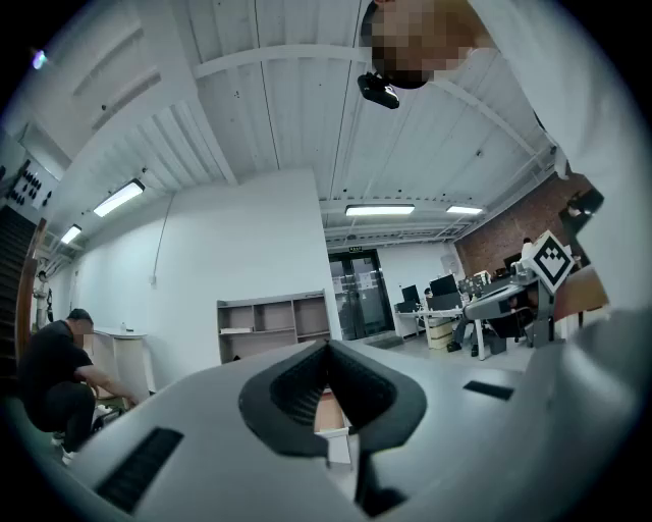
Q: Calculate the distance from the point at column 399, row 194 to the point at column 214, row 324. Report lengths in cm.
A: My estimate is 332 cm.
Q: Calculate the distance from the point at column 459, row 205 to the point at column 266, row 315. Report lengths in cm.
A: My estimate is 369 cm.
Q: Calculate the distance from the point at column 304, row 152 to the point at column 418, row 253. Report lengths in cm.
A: My estimate is 438 cm.
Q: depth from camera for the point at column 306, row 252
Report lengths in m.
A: The point at column 306, row 252 sits about 1.43 m away.
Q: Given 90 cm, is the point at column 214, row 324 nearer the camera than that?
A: nope
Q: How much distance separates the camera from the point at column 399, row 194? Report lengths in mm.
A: Looks like 2544 mm.
